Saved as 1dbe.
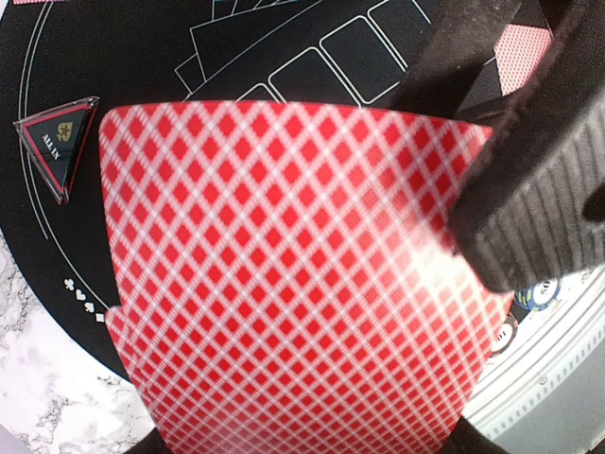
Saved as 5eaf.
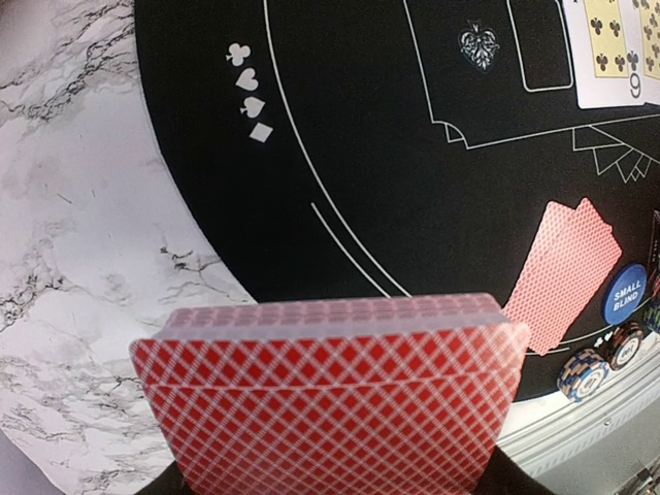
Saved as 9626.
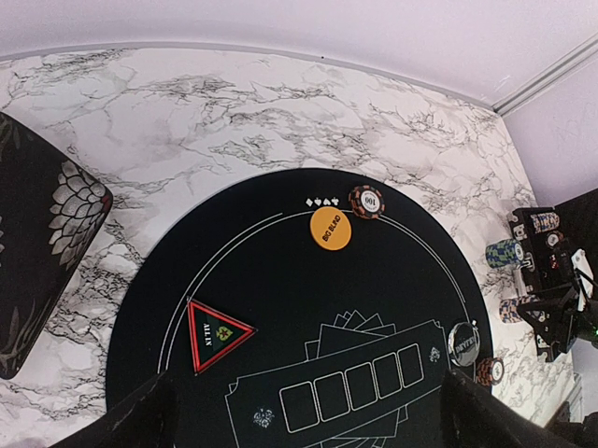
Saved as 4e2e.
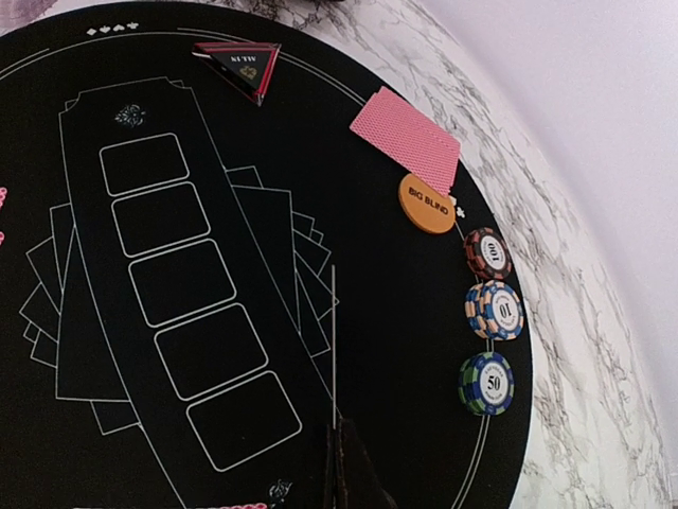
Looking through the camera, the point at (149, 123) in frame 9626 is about 29 cm away.
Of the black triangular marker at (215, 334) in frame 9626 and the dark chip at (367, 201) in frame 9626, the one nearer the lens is the black triangular marker.
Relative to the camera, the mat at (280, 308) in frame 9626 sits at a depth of 29 cm.
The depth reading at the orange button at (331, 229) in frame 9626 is 34 cm.
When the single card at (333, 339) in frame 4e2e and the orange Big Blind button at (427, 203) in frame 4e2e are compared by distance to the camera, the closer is the single card.
